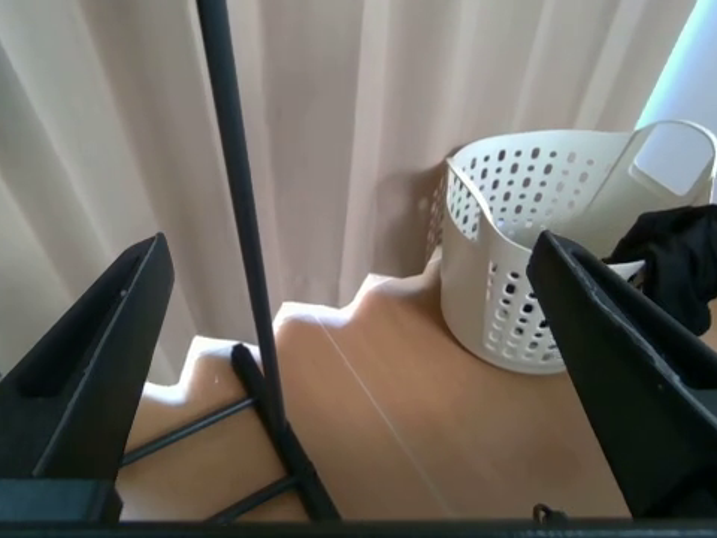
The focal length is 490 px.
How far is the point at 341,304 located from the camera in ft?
3.281

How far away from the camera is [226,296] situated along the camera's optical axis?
0.840 m

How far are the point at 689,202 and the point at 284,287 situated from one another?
0.717 meters

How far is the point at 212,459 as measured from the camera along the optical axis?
0.799 m

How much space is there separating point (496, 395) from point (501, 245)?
0.333 meters

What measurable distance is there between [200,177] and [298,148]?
172 mm

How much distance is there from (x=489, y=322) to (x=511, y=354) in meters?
0.088

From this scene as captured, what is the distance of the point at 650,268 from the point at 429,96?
40.6 cm

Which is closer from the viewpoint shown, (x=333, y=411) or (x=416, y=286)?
(x=333, y=411)

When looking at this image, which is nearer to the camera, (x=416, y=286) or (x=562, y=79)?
(x=562, y=79)

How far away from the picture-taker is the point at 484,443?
2.789 feet

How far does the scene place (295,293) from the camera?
998 mm

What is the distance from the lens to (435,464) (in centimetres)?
81.9

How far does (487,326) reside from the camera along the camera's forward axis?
87.6 centimetres

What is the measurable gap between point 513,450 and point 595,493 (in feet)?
0.430

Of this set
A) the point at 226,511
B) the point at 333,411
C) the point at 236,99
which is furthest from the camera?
the point at 333,411

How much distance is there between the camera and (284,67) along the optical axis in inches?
26.54

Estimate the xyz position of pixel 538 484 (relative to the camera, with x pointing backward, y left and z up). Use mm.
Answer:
(-803, -285, -344)

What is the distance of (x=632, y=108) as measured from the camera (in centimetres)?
110.9

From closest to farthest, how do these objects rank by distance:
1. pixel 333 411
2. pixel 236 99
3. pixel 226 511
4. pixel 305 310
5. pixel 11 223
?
pixel 236 99 → pixel 11 223 → pixel 226 511 → pixel 333 411 → pixel 305 310

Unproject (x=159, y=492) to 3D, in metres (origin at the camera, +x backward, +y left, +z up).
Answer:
(-0.757, 0.319, -0.357)

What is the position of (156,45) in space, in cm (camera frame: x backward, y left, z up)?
(-53.0, 22.7, 25.1)

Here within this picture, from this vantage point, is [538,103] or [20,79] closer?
[20,79]
